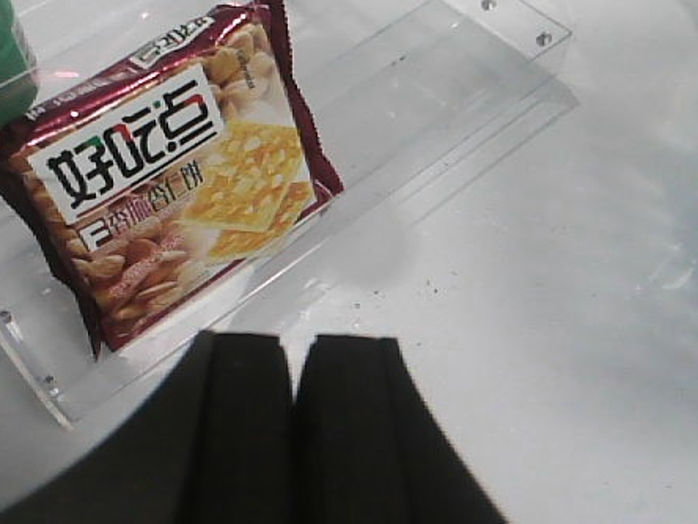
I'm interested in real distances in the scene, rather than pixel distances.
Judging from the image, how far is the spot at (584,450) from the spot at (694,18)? 0.304 meters
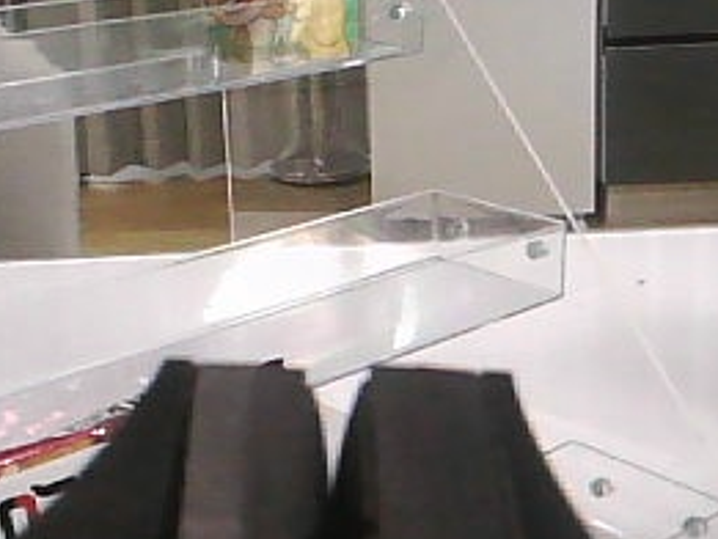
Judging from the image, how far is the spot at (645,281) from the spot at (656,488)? 0.274 meters
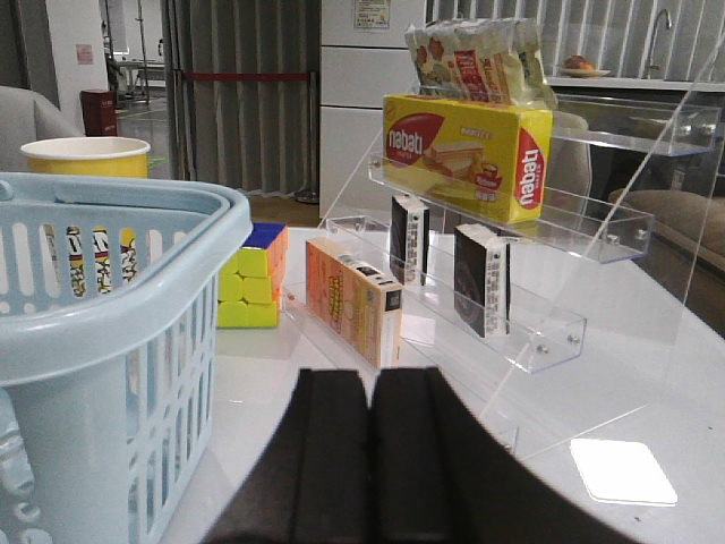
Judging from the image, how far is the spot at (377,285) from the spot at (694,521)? 0.277 meters
